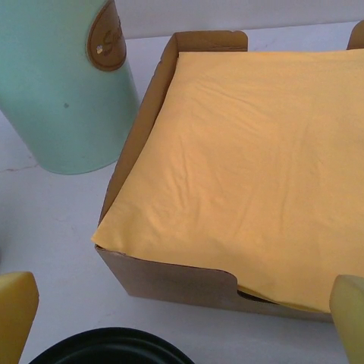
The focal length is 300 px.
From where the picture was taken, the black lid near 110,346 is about 112 millimeters away.
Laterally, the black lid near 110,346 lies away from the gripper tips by 28 millimeters to the left.
